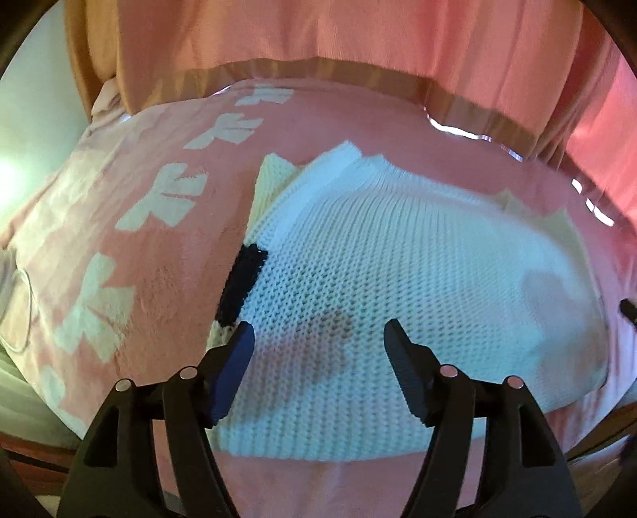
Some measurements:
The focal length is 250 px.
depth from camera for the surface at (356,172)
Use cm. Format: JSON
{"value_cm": 22.1}
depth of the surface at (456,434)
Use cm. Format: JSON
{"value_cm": 4.4}
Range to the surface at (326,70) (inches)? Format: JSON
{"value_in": 14.5}
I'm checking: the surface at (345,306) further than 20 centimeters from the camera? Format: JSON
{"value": false}
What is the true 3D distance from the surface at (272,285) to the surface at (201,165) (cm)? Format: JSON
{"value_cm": 20.7}
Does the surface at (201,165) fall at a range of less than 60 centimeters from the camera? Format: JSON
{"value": true}
